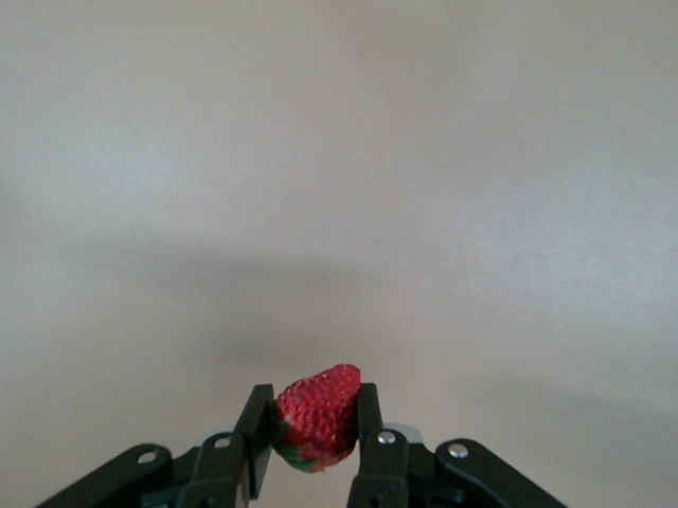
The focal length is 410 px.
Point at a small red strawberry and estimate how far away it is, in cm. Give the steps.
Location: (316, 417)
Edge pixels: (311, 472), (317, 374)
Size in pixels = sqrt((317 - 311)^2 + (472 - 374)^2) = 98 px
True size: about 3.2 cm
Depth = focal length * true size / size in pixels = 410 * 3.2 / 98 = 13.4 cm
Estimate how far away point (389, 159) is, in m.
0.319
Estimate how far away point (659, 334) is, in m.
0.294
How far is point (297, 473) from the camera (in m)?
0.312
